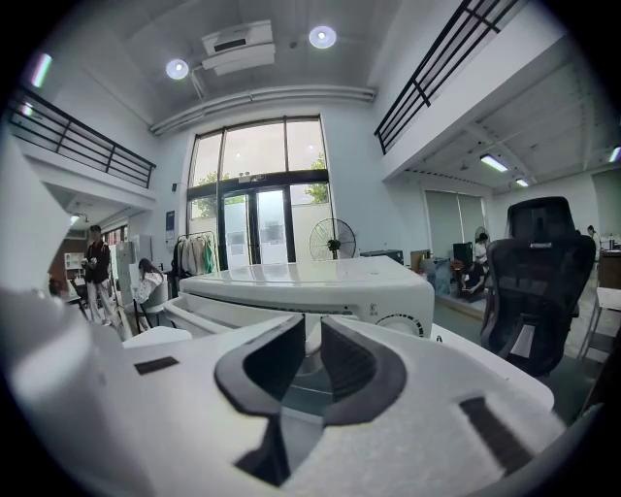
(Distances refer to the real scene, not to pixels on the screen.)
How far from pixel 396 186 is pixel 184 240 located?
4.739 m

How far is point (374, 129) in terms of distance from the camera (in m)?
2.914

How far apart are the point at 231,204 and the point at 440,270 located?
4753mm

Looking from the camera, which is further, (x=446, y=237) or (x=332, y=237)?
(x=446, y=237)

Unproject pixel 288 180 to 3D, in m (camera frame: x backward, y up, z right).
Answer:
(-3.071, 1.408, -0.506)

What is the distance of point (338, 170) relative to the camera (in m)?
2.882

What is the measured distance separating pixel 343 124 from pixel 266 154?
6.567 feet

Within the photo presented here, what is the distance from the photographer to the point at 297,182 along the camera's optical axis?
10.107ft

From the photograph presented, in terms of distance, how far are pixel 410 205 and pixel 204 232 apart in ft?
15.290

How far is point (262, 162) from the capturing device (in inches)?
121.84

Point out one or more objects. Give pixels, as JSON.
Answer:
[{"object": "oven", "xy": [319, 282]}]

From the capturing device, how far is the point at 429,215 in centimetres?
300.3

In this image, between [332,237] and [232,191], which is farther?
[232,191]

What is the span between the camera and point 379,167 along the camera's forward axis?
288.3 centimetres

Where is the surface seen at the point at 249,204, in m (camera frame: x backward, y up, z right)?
(-3.078, 0.876, -1.387)

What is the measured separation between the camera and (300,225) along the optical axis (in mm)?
3116

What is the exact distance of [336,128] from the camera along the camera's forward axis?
2.901 m

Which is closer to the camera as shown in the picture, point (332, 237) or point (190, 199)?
point (332, 237)
